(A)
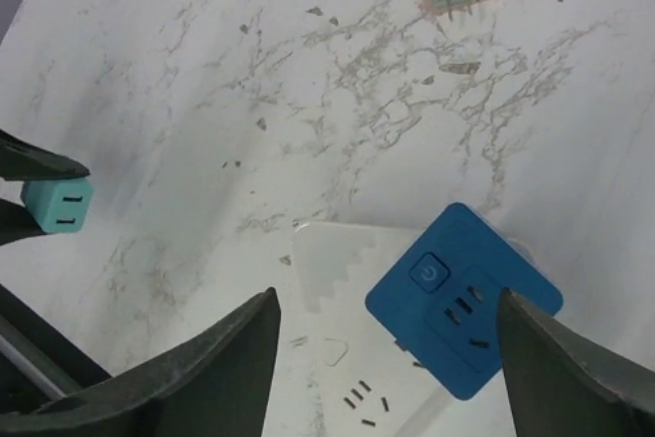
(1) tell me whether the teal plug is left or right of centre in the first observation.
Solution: left
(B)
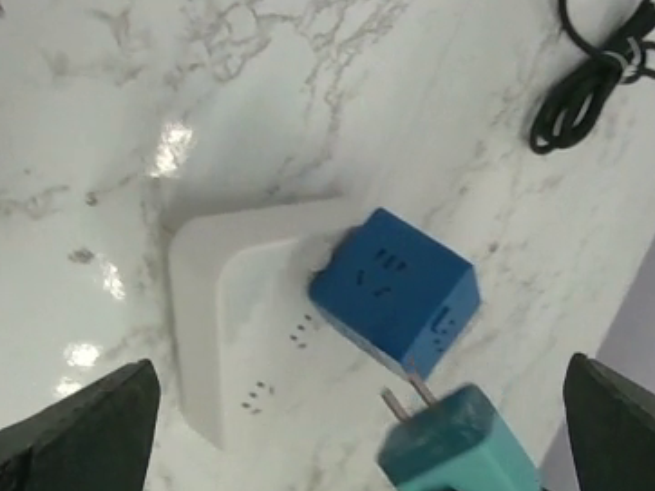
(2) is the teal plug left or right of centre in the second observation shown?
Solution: right
